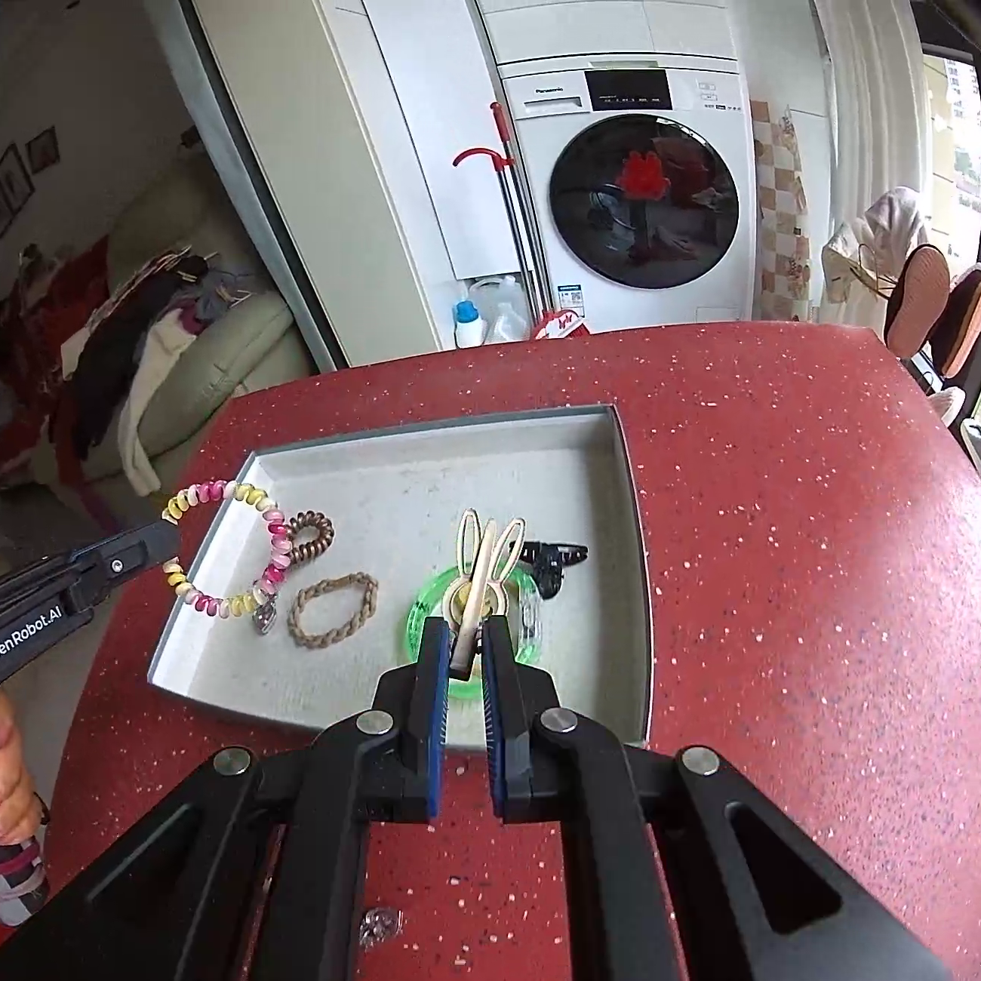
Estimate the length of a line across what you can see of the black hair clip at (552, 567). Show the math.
True size ≈ 2.9 cm
Edges: (550, 598), (555, 544)
Size in pixels = sqrt((555 - 550)^2 + (598 - 544)^2) = 54 px
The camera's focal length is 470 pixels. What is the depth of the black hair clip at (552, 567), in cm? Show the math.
Depth = focal length * true size / size in pixels = 470 * 2.9 / 54 = 25.2 cm
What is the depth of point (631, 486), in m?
0.239
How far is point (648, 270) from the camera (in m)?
1.048
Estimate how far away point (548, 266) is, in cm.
111.1
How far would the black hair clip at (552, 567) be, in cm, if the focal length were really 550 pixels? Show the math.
Depth = focal length * true size / size in pixels = 550 * 2.9 / 54 = 29.5 cm
